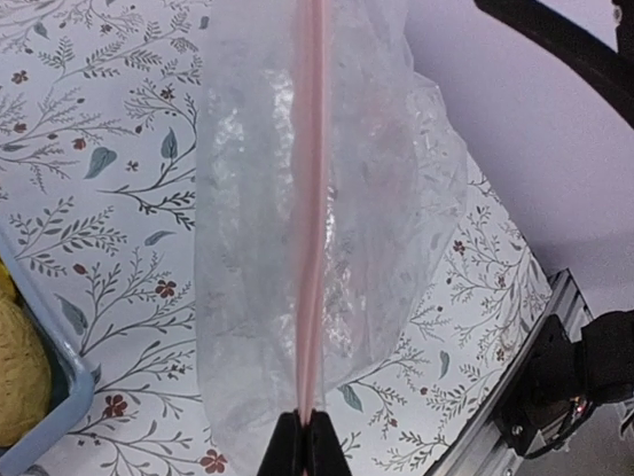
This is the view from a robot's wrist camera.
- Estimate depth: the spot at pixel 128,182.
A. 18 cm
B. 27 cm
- B
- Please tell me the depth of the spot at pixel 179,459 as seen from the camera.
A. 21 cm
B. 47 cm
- A
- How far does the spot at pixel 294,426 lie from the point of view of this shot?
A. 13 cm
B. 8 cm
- B
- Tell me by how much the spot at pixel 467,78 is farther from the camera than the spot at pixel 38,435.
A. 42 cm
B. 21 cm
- A
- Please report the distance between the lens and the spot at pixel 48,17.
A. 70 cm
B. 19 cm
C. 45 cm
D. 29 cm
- D
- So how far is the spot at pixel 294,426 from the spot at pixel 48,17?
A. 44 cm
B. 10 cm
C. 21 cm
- A
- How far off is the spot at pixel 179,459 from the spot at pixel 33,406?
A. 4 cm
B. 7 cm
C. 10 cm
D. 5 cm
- C
